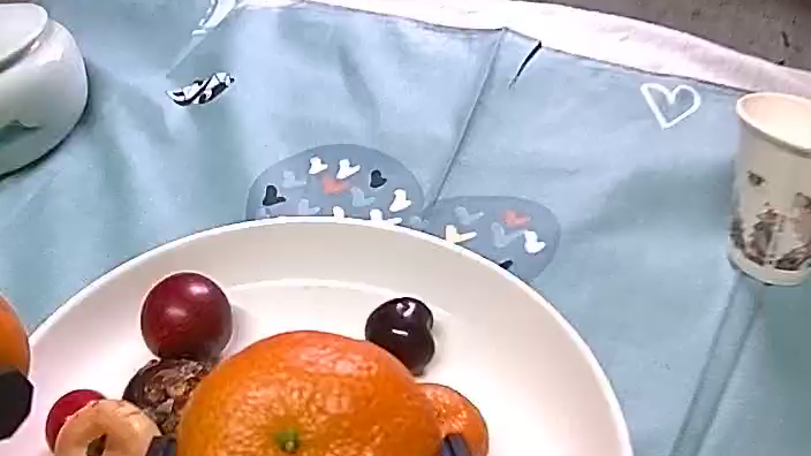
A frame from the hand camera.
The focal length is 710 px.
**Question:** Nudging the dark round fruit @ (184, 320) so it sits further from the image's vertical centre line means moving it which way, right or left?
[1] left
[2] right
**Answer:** 1

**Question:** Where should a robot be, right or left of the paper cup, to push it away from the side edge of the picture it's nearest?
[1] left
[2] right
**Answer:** 2

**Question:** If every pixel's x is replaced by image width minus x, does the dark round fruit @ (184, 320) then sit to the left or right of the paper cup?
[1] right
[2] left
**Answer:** 1

